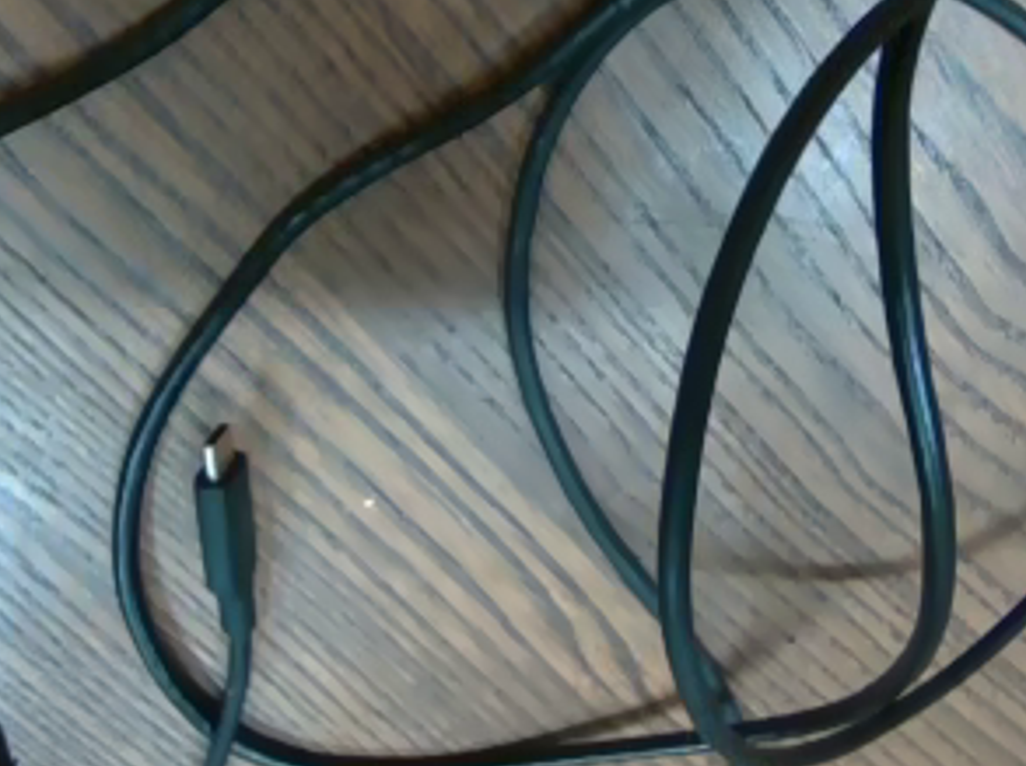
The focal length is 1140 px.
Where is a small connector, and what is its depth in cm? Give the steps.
Position in the image: (218, 480)
Opposite edges: (225, 428), (225, 631)
Size in pixels = 631 − 428 = 203 px
True size ≈ 3.6 cm
Depth = focal length × true size ÷ size in pixels = 1140 × 3.6 ÷ 203 = 20.2 cm
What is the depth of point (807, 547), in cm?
22.8
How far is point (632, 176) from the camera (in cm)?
19.4
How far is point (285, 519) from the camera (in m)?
0.211
